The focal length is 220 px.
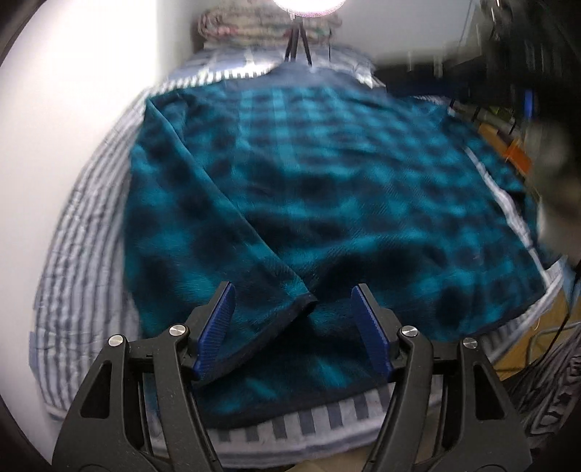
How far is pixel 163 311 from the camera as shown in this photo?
154mm

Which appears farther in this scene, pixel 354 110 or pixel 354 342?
pixel 354 110

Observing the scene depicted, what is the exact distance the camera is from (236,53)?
2.447 feet

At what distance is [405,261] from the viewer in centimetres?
19.1

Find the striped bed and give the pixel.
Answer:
(83, 232)

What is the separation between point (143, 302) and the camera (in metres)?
0.16

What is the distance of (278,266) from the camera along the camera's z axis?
0.566 ft

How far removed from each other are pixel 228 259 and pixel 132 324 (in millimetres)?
114

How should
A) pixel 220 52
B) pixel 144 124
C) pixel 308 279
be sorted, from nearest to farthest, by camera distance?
pixel 308 279 < pixel 144 124 < pixel 220 52

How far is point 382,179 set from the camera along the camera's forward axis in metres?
0.26

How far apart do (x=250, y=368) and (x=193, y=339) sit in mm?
88

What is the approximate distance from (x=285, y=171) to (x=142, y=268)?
186 mm

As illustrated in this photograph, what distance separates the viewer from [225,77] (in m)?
0.48

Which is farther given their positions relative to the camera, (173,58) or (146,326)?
(173,58)

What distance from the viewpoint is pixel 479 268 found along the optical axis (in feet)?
0.63

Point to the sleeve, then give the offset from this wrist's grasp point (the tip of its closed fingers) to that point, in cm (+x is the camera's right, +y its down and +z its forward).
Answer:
(204, 203), offset (-8.6, -6.2, 7.8)

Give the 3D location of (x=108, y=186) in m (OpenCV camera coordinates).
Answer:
(-0.260, -0.063, 0.234)

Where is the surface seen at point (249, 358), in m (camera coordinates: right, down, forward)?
(-0.030, 0.090, 0.137)

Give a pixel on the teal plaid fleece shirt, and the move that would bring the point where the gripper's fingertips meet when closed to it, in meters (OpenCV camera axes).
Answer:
[326,188], offset (0.040, -0.081, 0.112)

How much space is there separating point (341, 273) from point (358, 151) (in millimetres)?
188
